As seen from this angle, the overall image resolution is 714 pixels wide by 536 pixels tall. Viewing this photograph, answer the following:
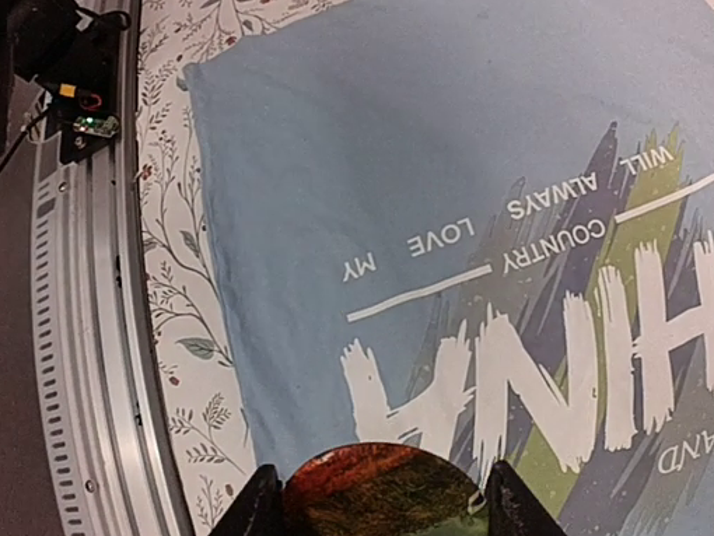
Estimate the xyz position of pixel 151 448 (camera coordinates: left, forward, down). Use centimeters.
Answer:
(15.2, 31.5, 13.4)

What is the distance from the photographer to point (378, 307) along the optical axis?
0.990 feet

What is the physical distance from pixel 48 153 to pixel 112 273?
0.19 meters

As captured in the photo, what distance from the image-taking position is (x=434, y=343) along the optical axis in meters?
0.29

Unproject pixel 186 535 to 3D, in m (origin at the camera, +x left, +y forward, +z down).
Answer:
(0.123, 0.294, 0.193)

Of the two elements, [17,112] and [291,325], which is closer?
[291,325]

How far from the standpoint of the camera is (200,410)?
0.31m

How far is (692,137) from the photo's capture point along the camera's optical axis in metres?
0.28

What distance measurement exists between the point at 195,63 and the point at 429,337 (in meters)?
0.32

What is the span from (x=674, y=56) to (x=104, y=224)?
1.635 feet

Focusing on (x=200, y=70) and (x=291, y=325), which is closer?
(x=291, y=325)

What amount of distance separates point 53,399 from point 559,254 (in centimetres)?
41.3

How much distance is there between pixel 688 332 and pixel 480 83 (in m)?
0.23

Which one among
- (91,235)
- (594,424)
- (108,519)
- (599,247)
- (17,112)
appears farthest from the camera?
(17,112)

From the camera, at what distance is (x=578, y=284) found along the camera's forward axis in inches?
10.80

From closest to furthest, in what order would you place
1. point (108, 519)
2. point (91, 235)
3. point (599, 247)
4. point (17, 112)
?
1. point (599, 247)
2. point (108, 519)
3. point (91, 235)
4. point (17, 112)

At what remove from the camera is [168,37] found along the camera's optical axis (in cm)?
42.8

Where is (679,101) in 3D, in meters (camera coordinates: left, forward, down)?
(-0.241, 0.285, -0.122)

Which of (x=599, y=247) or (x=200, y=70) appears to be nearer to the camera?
(x=599, y=247)

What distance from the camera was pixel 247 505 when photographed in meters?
0.08

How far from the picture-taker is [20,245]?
405 millimetres

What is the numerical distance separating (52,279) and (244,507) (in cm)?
39.9

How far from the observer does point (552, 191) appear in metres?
0.29
